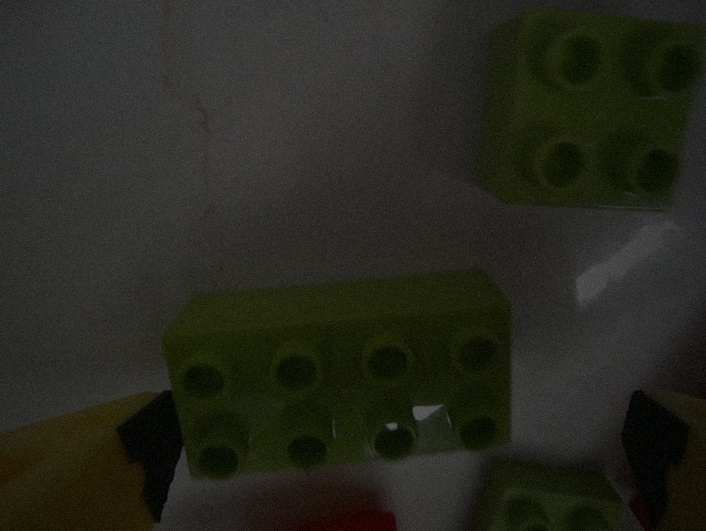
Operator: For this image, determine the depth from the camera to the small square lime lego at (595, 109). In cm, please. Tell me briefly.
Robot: Roughly 7.9 cm.
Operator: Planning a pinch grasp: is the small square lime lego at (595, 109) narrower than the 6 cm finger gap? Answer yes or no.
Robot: yes
